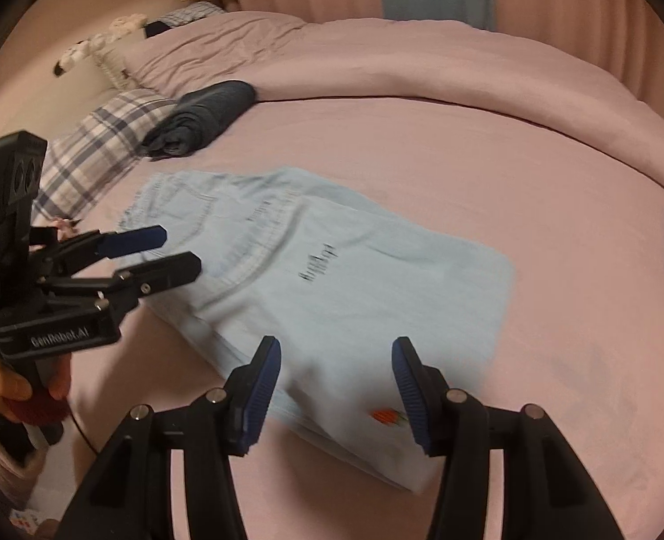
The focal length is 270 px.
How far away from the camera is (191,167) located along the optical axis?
1.323 feet

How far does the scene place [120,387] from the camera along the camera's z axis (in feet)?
0.597

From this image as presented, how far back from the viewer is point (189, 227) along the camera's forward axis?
284 millimetres

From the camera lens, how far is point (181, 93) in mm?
587

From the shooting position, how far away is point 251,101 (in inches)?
19.99

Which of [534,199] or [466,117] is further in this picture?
[466,117]

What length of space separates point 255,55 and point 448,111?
697 mm

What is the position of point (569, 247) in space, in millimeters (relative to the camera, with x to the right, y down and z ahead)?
(228, -23, 186)

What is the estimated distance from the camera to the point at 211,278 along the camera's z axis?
0.231 meters

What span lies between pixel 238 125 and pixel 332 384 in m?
0.506

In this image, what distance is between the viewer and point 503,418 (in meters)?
0.065

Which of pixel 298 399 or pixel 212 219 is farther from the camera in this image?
pixel 212 219

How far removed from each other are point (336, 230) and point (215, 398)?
187 millimetres

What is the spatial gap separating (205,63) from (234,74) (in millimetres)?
221

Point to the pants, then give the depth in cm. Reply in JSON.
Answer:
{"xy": [338, 273], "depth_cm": 21.1}

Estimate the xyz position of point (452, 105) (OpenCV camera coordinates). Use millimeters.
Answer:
(210, -294, 385)

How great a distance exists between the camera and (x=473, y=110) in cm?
36.5

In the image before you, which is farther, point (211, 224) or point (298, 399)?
point (211, 224)
